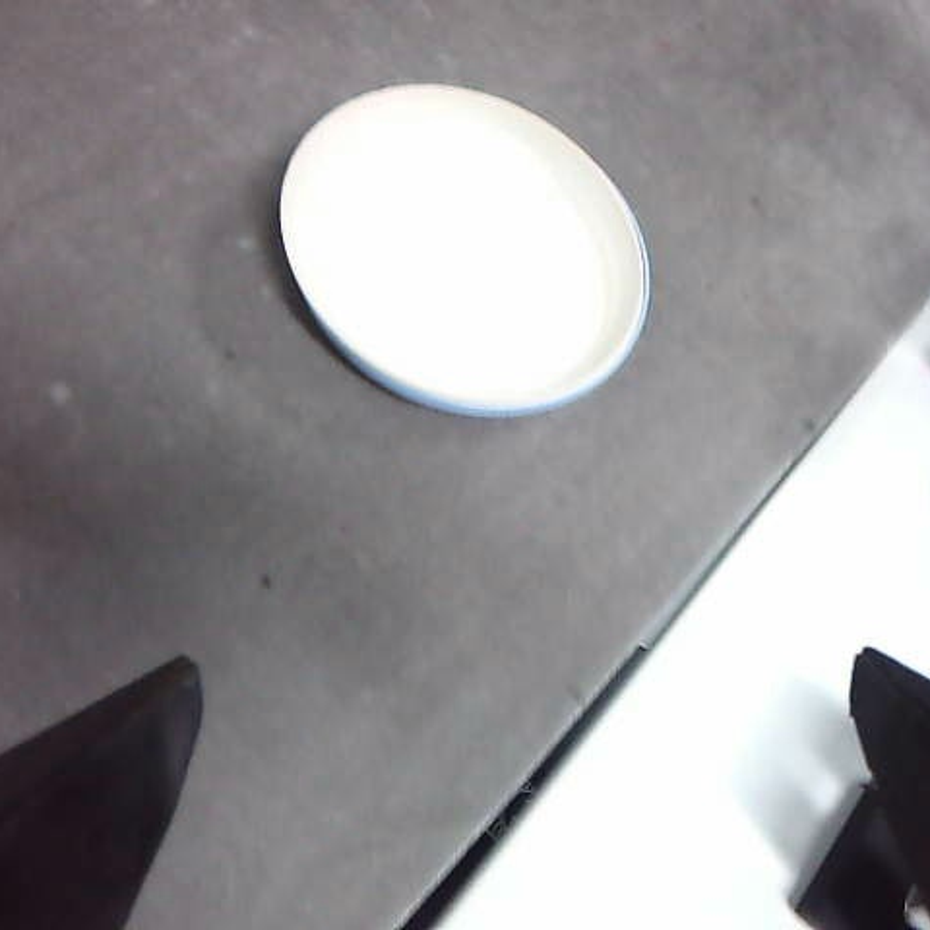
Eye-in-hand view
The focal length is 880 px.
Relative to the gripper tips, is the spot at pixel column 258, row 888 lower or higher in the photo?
lower
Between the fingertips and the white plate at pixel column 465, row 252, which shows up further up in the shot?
the white plate at pixel column 465, row 252
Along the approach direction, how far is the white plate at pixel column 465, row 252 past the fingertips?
414 millimeters
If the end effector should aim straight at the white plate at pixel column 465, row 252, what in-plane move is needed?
38 millimeters left and 9 millimeters up
